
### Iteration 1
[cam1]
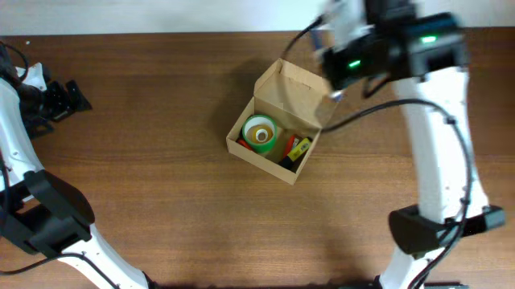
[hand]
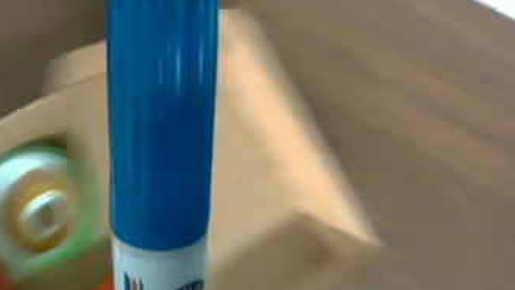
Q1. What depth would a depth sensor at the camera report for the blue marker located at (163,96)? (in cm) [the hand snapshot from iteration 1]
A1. around 6.7 centimetres


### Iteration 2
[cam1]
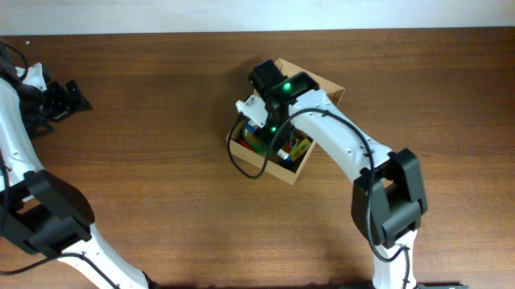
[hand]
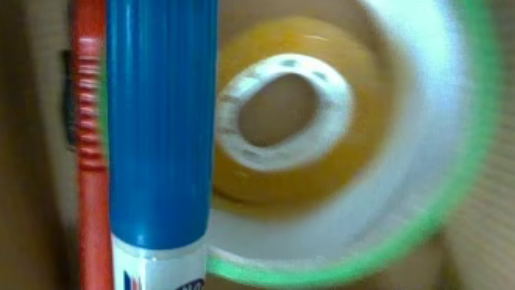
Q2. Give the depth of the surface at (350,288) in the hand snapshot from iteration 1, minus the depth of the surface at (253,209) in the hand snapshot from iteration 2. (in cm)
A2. 26.8 centimetres

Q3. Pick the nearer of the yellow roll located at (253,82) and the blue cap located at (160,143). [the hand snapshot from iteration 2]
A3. the blue cap

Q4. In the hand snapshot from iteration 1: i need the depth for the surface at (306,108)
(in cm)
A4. around 45.8 centimetres

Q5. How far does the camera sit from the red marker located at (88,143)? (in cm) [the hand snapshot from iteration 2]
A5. around 14.0 centimetres

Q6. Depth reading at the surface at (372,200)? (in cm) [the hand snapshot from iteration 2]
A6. around 15.8 centimetres

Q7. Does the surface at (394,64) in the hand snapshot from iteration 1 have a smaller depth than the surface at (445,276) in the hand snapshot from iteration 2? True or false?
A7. false

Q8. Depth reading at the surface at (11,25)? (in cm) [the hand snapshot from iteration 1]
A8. around 43.0 centimetres

